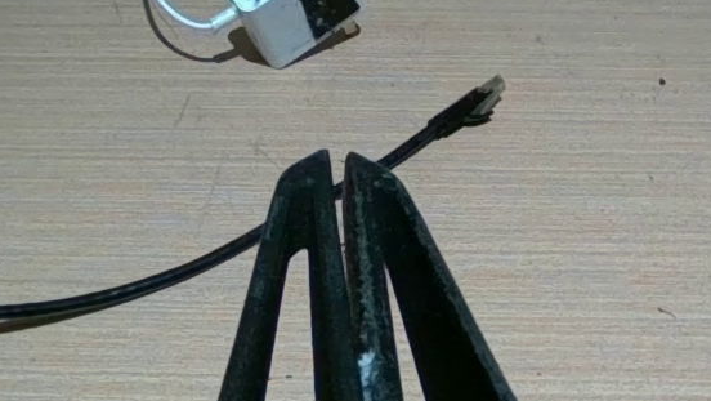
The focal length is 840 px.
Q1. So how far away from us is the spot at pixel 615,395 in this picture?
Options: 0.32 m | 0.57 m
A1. 0.32 m

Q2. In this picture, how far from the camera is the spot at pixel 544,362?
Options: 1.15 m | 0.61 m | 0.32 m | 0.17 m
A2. 0.32 m

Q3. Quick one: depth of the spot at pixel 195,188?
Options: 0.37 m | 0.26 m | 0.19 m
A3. 0.37 m

